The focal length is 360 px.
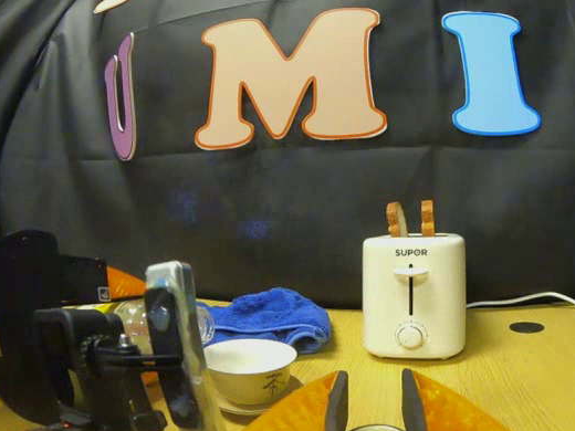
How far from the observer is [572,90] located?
1.516ft

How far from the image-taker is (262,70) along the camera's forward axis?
0.65 m

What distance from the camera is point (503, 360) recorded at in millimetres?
331

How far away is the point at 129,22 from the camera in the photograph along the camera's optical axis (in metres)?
0.80

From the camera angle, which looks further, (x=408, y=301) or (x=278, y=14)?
(x=278, y=14)

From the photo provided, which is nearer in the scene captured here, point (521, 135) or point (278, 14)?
point (521, 135)

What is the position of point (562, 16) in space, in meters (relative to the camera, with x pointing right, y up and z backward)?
(0.543, 0.508, -0.461)

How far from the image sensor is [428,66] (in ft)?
1.88

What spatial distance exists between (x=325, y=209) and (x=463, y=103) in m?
0.34

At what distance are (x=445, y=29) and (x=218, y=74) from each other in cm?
47.5

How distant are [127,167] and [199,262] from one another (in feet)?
1.02

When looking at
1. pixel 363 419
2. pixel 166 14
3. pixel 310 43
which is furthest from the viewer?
pixel 166 14

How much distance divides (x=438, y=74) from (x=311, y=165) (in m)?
0.31

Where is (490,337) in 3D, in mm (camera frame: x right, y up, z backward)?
(285, -207, -419)

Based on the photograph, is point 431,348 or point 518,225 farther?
point 518,225

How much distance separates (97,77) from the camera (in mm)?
836

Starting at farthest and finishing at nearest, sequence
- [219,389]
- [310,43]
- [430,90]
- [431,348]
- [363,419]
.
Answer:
[310,43], [430,90], [431,348], [219,389], [363,419]

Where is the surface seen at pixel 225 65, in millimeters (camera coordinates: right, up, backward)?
(-149, 352, -676)

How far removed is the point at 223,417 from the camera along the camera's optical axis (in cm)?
28.0

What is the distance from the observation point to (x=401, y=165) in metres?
0.60

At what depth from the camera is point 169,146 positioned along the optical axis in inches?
29.10

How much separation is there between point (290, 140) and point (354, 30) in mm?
288

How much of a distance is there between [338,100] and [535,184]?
0.41 metres
